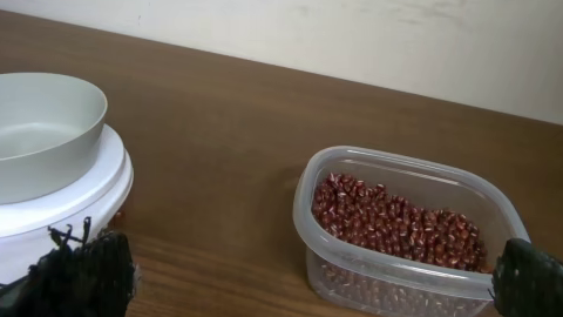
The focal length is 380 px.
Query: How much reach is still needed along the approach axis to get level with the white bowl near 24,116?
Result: roughly 8.3 in
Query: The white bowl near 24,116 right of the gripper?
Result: no
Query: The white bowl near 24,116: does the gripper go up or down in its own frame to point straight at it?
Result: down
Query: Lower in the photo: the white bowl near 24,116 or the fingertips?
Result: the fingertips
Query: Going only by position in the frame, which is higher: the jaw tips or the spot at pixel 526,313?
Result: the jaw tips
